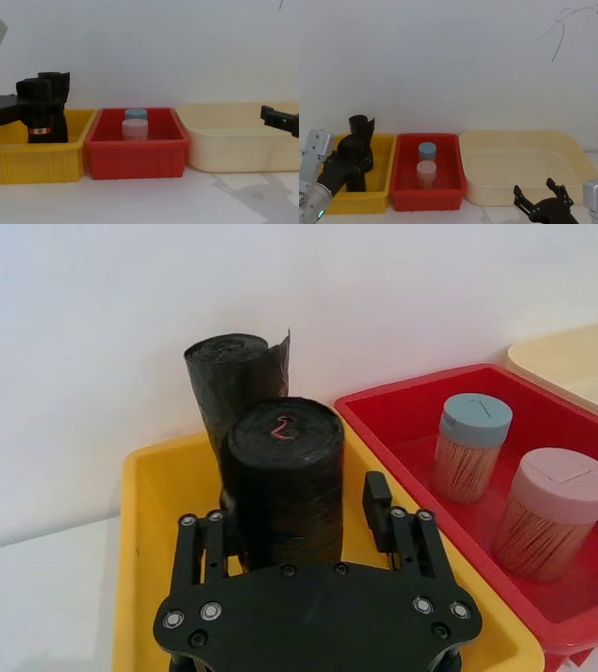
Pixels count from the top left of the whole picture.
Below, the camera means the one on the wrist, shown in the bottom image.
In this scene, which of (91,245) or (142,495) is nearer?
(91,245)

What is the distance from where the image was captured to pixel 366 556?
279 millimetres

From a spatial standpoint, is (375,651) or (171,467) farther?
(171,467)

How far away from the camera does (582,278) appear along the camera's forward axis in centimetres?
37.9

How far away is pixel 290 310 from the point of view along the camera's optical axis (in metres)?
0.298

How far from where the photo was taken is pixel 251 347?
208 millimetres

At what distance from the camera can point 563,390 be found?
0.311 meters

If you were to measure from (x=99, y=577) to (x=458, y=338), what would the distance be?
1.283 ft

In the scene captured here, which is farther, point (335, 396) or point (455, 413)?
point (335, 396)

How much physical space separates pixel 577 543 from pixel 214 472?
10.71 inches

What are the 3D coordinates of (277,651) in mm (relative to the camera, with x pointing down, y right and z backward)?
(50, -6, -91)

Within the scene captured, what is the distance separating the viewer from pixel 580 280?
379mm

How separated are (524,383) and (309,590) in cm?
32.4

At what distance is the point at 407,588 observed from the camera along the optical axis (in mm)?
107

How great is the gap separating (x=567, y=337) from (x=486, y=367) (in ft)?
0.418

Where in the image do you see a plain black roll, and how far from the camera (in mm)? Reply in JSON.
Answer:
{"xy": [229, 365], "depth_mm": 194}

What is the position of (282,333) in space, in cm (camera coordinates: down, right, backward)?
(-9.9, -1.4, -30.6)

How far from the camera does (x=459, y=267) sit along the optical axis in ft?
1.069
